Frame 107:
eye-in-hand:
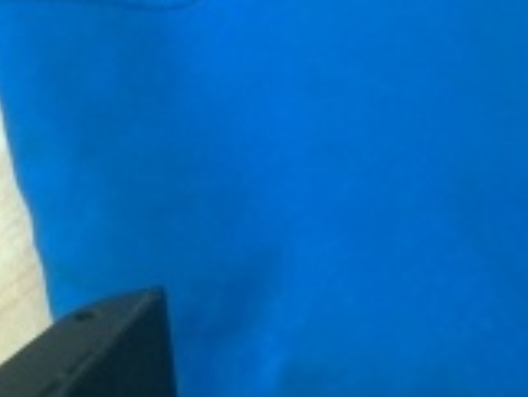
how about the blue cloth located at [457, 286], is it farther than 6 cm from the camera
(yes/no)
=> Yes
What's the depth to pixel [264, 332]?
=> About 12.0 cm from the camera.
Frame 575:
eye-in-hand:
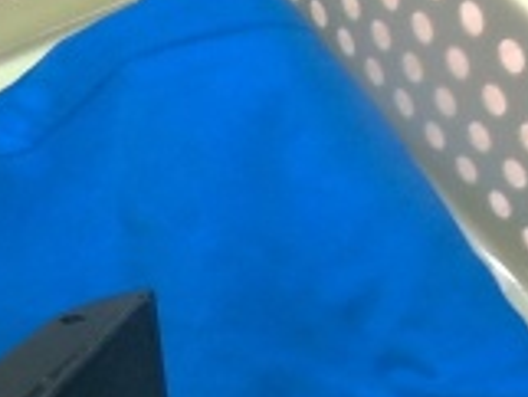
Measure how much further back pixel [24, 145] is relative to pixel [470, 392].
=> Roughly 5.2 cm farther from the camera.
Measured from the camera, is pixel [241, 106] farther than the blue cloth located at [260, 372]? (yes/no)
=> Yes
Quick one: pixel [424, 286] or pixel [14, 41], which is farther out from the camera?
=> The farther one is pixel [14, 41].
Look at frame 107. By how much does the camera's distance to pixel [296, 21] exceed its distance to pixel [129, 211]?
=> Pixel [296, 21] is 3.2 cm farther back.
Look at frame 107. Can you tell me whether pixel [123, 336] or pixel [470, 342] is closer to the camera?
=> It's pixel [123, 336].
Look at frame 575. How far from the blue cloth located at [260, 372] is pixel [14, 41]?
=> Estimated: 14.8 cm.
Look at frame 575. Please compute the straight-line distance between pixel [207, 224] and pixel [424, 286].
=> My estimate is 6.1 cm.
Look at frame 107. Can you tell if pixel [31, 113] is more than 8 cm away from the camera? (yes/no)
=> Yes
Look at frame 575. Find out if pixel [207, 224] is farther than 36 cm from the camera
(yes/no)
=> No
